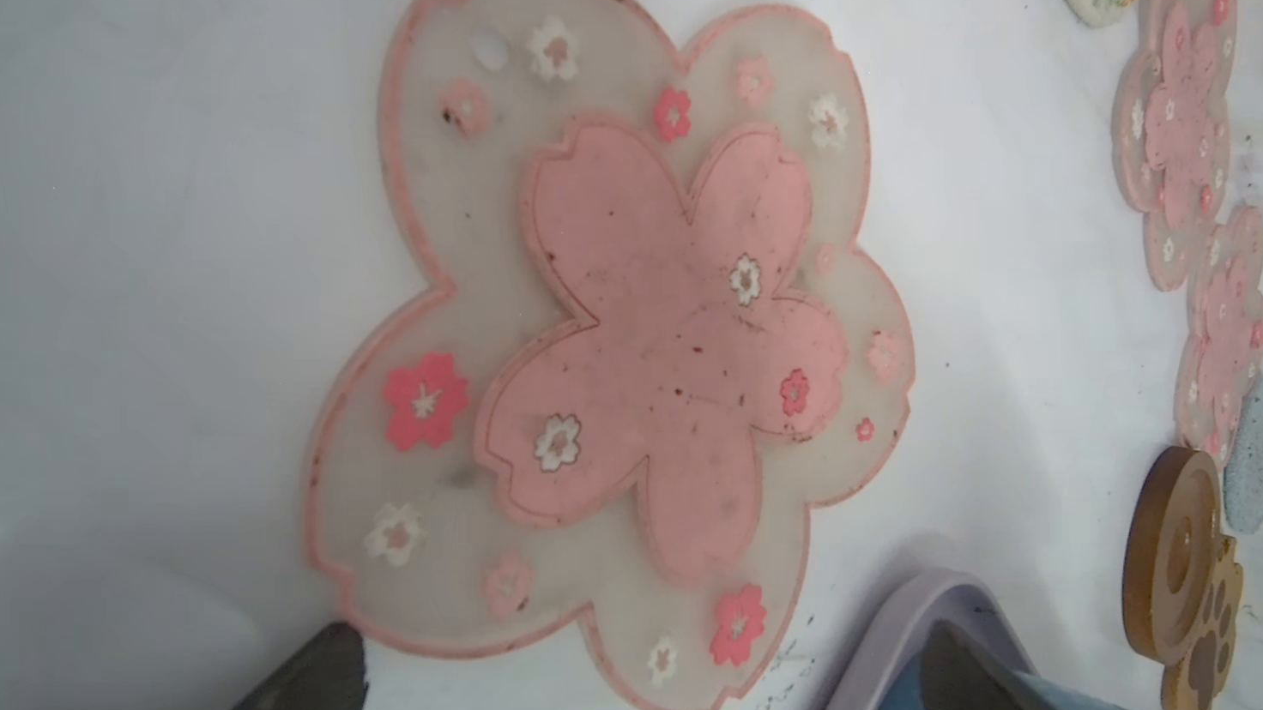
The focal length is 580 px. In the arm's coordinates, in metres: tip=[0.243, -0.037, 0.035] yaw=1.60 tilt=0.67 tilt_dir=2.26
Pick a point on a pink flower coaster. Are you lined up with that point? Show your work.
Pink flower coaster: pixel (610, 327)
Where the gripper would land if lowered vertically: (561, 586)
Offset right in the image ≈ 0.012 m
Offset up in the image ≈ 0.049 m
Image right, in the arm's axes = (cos(yaw), sin(yaw)) = (cos(1.60), sin(1.60)) = (-0.029, 1.000)
Image up, in the arm's axes = (-sin(yaw), cos(yaw)) = (-1.000, -0.029)
Move = offset right × image right + offset up × image up = 0.012 × (-0.029, 1.000) + 0.049 × (-1.000, -0.029) = (-0.049, 0.011) m
Target = tip + move = (0.243, -0.037) + (-0.049, 0.011) = (0.194, -0.026) m
Distance to move = √((-0.049)² + 0.011²) = 0.050 m
Lined up (within 0.02 m)? 0.050 ≥ 0.02, so no
